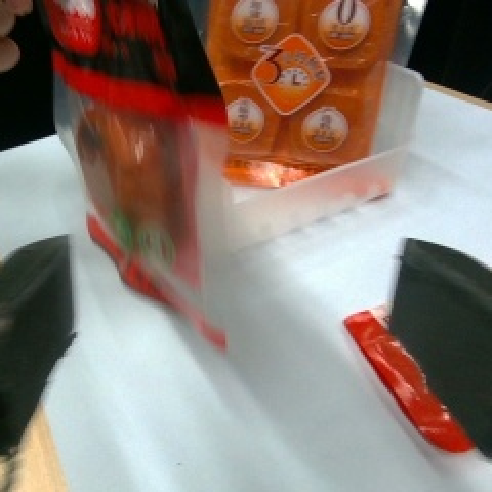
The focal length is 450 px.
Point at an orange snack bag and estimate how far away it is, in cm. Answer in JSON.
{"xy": [298, 70], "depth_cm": 35.3}
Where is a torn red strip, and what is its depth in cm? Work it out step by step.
Location: (404, 386)
Opposite edges: (361, 312), (452, 454)
Span in the image = √((452 - 361)² + (454 - 312)²) = 169 px
Actual span ≈ 8.8 cm
Distance = focal length × actual span / span in the image = 450 × 8.8 / 169 = 23.4 cm
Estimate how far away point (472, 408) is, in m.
0.074
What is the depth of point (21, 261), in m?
0.085
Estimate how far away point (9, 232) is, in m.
0.396
